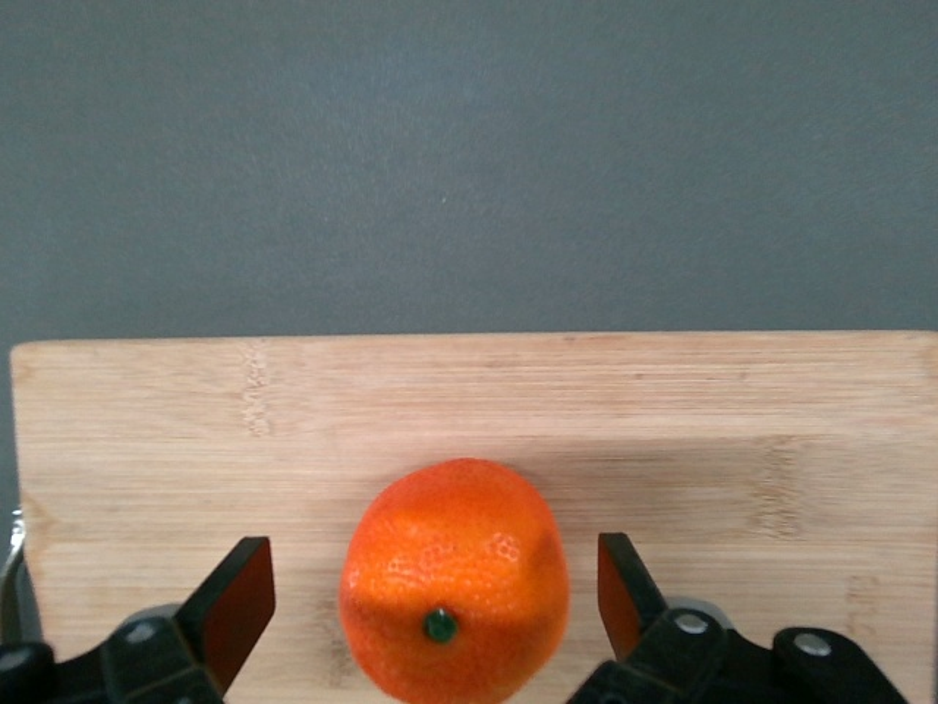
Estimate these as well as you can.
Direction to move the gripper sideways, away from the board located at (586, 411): left.
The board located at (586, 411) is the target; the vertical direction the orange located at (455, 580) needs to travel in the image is up.
